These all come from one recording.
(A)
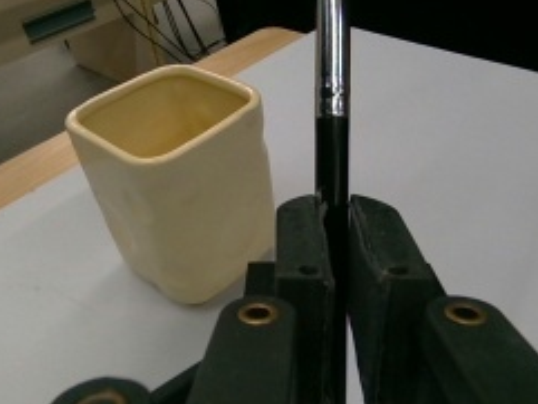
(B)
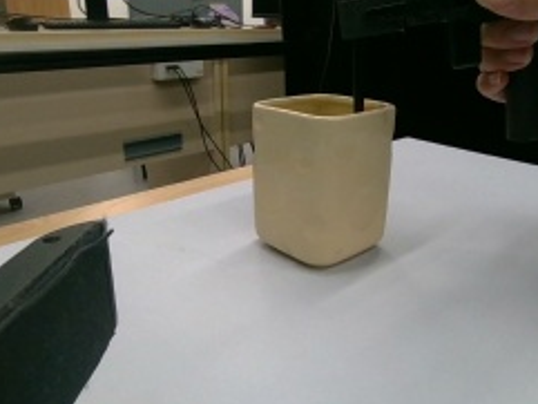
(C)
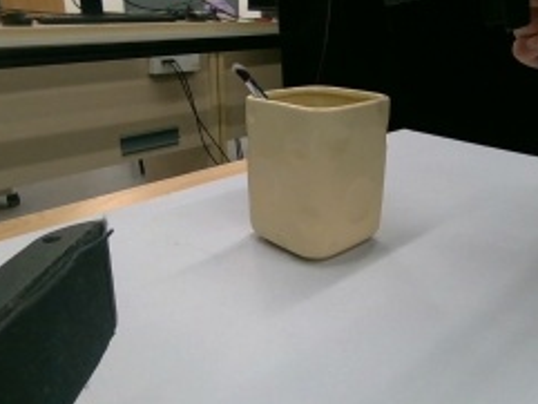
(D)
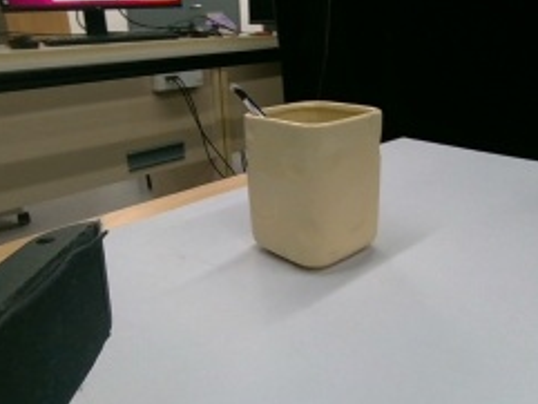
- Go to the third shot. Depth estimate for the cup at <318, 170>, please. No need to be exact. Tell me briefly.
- Close to 31 cm.
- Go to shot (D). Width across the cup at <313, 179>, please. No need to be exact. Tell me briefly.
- Close to 10 cm.
